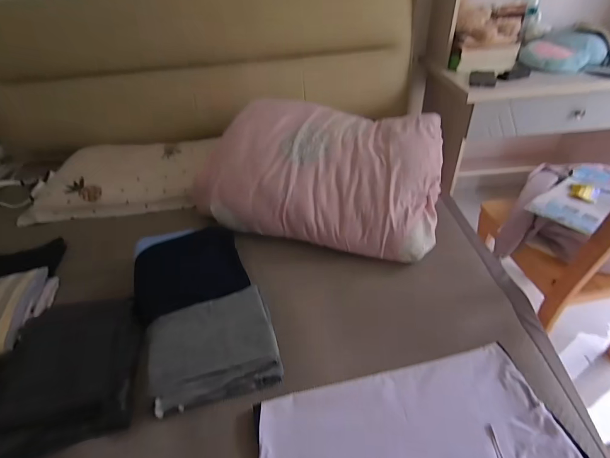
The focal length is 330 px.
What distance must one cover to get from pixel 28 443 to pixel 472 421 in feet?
2.537

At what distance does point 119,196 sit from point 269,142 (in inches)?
23.79

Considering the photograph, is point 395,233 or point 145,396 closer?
point 145,396

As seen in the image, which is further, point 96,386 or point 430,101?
point 430,101

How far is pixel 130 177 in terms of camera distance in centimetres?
121.4

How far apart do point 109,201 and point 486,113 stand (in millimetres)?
1356

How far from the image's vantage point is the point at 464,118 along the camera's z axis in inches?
46.27

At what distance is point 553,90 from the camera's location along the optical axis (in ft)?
3.874

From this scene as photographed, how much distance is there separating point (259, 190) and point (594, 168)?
1083 mm

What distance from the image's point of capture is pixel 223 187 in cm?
94.5

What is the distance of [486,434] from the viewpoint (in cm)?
55.7

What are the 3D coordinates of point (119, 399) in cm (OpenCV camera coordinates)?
(-34.6, 31.9, 61.9)

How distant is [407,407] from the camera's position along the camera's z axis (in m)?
0.597

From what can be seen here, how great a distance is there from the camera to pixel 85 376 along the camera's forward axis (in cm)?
63.4

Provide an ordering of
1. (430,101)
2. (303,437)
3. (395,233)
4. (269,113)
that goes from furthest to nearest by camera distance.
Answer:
(430,101) → (269,113) → (395,233) → (303,437)

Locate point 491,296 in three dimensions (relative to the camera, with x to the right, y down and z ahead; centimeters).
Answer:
(40.7, 14.7, 72.2)

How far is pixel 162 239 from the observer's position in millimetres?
913

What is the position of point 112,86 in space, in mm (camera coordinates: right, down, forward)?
(-919, -682, 1578)

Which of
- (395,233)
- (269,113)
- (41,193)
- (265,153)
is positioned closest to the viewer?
(395,233)

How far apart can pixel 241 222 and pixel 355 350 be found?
1.544ft

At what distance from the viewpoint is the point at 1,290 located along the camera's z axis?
0.810m

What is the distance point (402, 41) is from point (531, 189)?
0.763 meters

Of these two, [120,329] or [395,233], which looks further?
[395,233]
